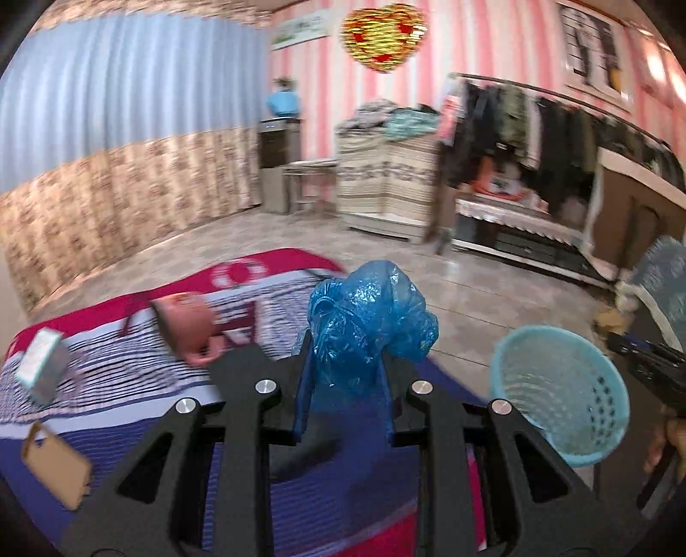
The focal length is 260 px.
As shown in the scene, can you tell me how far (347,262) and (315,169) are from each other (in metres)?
1.174

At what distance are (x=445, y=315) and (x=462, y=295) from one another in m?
0.235

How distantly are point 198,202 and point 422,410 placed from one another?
277.6cm

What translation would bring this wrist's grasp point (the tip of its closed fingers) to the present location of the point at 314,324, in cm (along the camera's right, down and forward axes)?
(-1.2, -1.3, -2.1)

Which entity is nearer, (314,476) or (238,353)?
(314,476)

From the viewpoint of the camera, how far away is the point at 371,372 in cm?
9.9

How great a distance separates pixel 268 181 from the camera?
2.639m

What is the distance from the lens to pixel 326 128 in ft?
7.938

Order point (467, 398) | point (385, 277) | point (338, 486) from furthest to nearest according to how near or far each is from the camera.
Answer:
point (467, 398), point (338, 486), point (385, 277)

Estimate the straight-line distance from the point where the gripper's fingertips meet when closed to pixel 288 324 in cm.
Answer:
22.2

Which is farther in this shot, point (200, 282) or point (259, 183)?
point (259, 183)

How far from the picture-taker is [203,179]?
2254 mm

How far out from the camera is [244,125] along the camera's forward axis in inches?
94.16

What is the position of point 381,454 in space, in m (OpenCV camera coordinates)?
(0.034, 0.157, 0.188)

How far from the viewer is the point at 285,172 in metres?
2.476

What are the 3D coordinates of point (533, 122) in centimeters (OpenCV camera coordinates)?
(121.2, -95.4, 115.3)

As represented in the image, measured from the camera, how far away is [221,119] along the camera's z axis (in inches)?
84.54

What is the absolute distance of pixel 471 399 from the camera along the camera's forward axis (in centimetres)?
23.8

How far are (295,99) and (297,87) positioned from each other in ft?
0.601

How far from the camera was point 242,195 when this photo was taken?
8.847 ft

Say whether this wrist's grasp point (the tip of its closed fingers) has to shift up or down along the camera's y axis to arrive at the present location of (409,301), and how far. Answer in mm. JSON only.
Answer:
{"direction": "up", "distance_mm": 22}

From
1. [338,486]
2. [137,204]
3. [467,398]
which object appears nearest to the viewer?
[338,486]

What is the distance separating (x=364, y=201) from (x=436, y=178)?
59.0cm

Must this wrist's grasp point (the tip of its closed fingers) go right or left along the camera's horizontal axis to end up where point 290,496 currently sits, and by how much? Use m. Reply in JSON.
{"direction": "left", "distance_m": 0.041}

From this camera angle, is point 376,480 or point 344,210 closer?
point 376,480

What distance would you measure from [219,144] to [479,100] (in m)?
2.346

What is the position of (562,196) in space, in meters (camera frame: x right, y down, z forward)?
(1.420, -0.489, 1.217)
